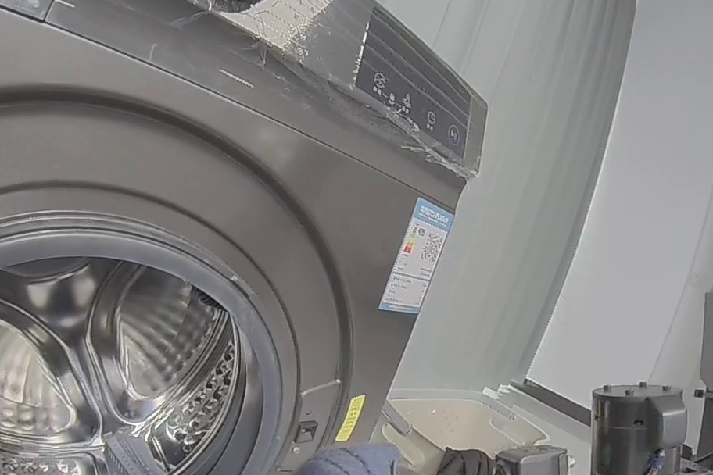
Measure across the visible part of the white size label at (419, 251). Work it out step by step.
True span ≈ 10.9 cm
Edge pixels: (398, 311), (436, 206)
Span in the image = √((436 − 398)² + (311 − 206)²) = 112 px
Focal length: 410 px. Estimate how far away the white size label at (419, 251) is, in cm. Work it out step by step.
Distance = focal length × true span / span in the image = 410 × 10.9 / 112 = 39.9 cm
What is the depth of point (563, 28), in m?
1.532
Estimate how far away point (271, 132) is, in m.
0.248
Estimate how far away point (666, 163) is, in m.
2.052
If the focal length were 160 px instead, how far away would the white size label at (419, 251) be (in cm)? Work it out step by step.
Distance = focal length × true span / span in the image = 160 × 10.9 / 112 = 15.6 cm
